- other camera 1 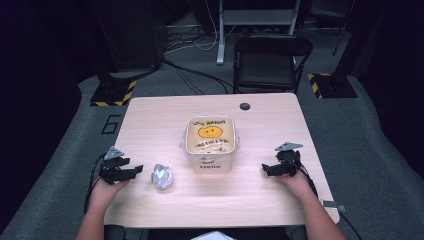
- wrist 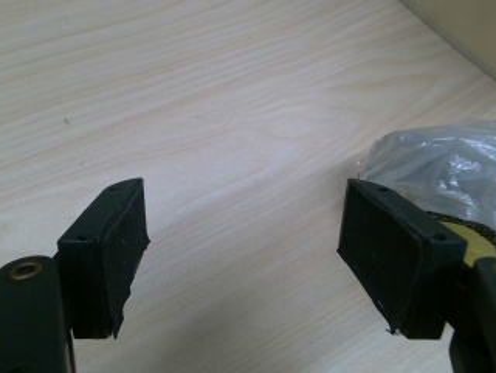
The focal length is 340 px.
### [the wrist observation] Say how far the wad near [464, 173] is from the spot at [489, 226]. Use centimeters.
1.8

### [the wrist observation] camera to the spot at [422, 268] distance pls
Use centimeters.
7.3

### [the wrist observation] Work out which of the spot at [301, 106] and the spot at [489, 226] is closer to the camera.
spot at [489, 226]

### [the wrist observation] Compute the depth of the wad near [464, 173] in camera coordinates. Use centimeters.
12.0

